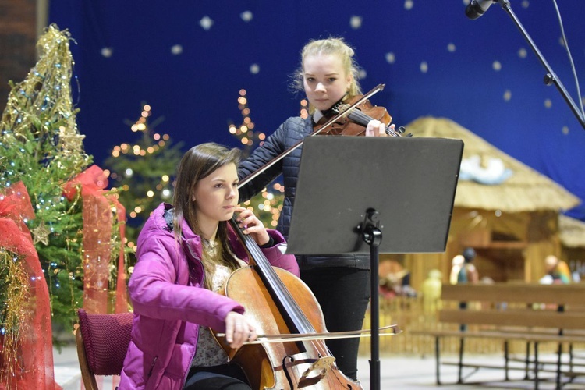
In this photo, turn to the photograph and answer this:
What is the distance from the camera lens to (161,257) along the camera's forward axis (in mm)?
3605

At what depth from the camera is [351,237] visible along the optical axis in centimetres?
362

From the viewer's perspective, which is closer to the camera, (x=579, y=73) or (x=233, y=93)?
(x=233, y=93)

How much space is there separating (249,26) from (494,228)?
879 cm

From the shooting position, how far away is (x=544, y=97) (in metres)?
20.7

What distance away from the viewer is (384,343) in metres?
15.6

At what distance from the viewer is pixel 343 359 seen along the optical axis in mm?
4458

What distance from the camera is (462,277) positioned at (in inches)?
691

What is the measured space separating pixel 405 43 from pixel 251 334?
1417 cm

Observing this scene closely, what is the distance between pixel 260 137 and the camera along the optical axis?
15221 mm

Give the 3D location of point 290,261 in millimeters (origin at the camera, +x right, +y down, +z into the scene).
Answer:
(-6, 206, 4340)

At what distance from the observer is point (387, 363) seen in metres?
14.0

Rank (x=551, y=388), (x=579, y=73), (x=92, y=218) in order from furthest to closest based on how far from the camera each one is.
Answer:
(x=579, y=73)
(x=551, y=388)
(x=92, y=218)

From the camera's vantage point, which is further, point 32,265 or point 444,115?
point 444,115

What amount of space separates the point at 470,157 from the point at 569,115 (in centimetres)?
164

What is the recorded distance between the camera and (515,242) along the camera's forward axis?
22238mm

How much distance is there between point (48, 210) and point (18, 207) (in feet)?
3.81

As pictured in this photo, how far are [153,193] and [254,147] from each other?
70.5 inches

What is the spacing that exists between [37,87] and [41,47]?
70.7 inches

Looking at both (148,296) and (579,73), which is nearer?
(148,296)

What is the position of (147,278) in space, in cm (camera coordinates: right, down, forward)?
(-35, 20, 341)

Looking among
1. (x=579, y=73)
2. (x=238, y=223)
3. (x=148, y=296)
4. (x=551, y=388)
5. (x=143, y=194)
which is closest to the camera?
(x=148, y=296)

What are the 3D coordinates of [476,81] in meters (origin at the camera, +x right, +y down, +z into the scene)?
(2.56, -1.58, 19.53)
